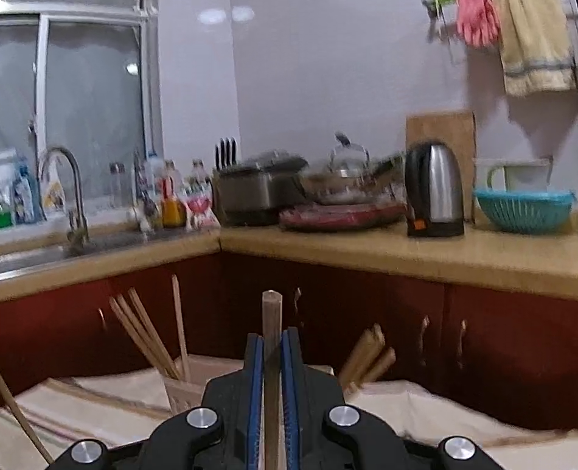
the spot at <439, 11> distance from lens:
101.6 cm
the spot at <225, 113> z-depth:
182.5 cm
the spot at <425, 104> camera depth:
118.3 cm
nearer to lens (the spot at <109, 423> / the spot at <443, 157>):
the spot at <109, 423>
the spot at <2, 17> depth:
106.4 cm
the spot at <563, 145> z-depth:
87.0 cm
estimated 3D distance, the spot at <439, 11> to the spot at <225, 113>:
116.7 cm
